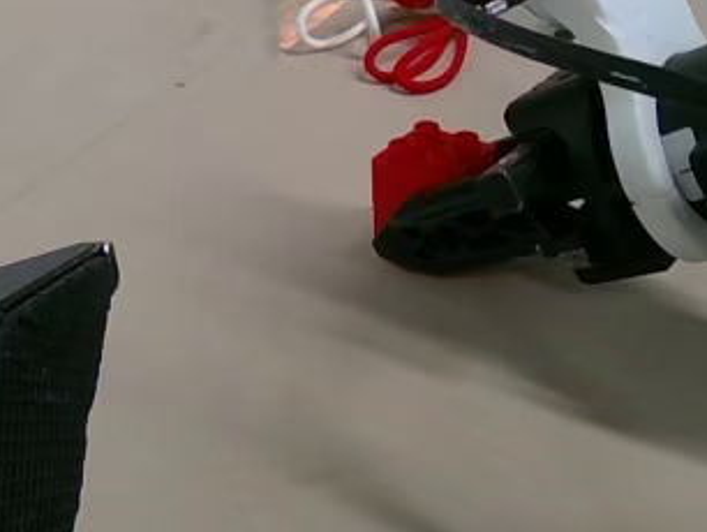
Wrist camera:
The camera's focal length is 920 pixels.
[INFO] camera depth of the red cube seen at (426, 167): 28.5 centimetres
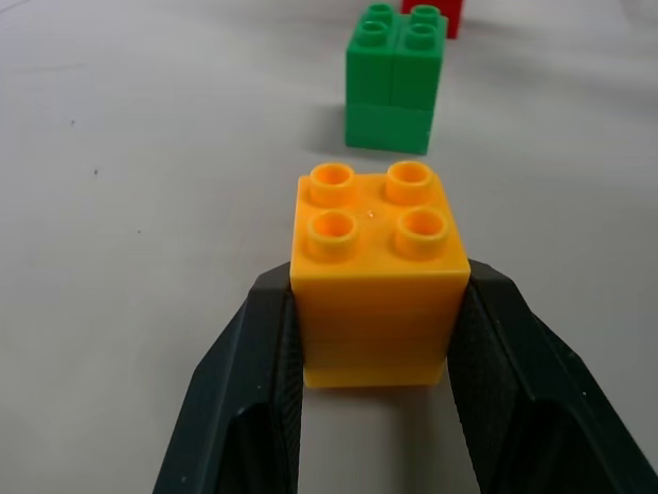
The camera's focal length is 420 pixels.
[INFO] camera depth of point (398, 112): 14.0 centimetres
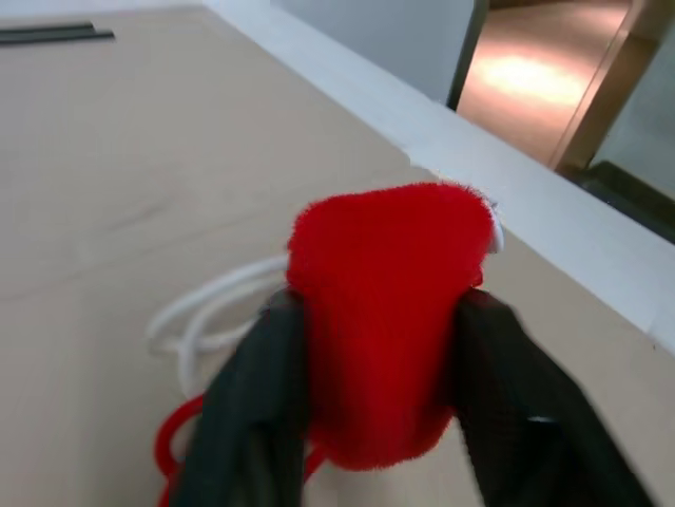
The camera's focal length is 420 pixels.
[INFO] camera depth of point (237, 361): 6.5 centimetres
